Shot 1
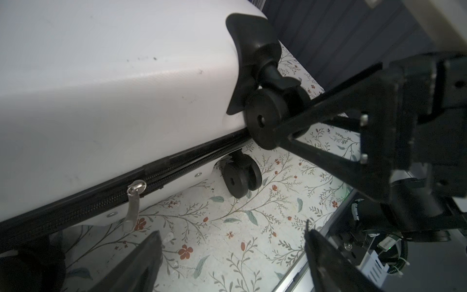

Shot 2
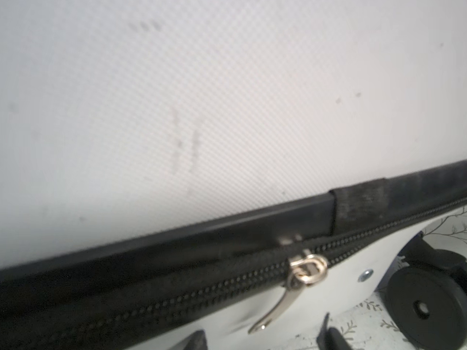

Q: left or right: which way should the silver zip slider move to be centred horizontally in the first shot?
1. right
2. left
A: 1
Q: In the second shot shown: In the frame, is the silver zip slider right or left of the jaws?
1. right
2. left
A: 1
